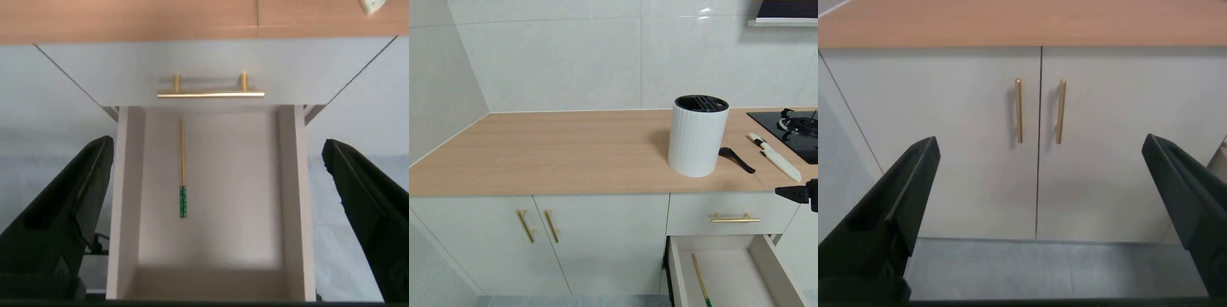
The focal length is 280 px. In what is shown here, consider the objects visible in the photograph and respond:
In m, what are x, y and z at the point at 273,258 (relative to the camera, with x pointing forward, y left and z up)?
(0.604, -0.150, -0.228)

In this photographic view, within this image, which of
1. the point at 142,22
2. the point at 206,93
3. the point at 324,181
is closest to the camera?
the point at 142,22

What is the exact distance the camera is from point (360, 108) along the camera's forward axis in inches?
18.48

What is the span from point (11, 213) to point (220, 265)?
866 mm

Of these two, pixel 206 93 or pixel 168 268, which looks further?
pixel 168 268

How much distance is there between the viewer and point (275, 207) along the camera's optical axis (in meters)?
0.622

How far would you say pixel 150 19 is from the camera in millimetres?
266

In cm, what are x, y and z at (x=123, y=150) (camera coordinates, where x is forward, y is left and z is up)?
(54.7, 16.2, 0.6)

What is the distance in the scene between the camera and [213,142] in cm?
66.0

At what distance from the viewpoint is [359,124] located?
56.6 centimetres

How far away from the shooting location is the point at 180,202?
0.638 meters

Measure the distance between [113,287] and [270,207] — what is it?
1.168ft

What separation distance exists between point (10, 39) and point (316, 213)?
937 mm

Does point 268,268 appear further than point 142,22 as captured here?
Yes

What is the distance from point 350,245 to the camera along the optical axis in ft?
3.052

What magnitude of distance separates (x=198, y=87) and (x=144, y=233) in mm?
392

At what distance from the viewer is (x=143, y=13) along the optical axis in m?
0.268

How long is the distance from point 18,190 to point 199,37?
107.0cm

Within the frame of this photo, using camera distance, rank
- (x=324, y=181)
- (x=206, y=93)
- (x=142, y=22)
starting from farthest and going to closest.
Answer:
(x=324, y=181), (x=206, y=93), (x=142, y=22)

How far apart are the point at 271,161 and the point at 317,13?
0.411 m

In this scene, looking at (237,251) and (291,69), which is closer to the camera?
(291,69)

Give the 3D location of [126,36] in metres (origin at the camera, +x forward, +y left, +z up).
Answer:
(0.264, 0.075, 0.113)

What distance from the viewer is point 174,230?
2.060 feet
